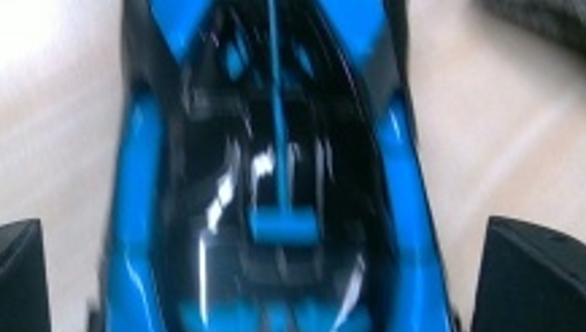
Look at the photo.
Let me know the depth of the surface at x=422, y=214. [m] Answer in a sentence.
The z-distance from the camera to the surface at x=422, y=214 is 0.118 metres.
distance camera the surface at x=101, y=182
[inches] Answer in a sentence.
In camera coordinates, the surface at x=101, y=182 has a depth of 5.4 inches.
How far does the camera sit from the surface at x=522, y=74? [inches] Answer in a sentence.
In camera coordinates, the surface at x=522, y=74 has a depth of 7.1 inches.
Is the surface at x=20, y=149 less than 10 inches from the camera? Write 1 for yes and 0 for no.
1
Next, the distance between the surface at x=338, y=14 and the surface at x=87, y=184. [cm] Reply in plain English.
Straight-line distance, the surface at x=338, y=14 to the surface at x=87, y=184: 7.0 centimetres.
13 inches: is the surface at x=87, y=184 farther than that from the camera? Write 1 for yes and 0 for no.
0
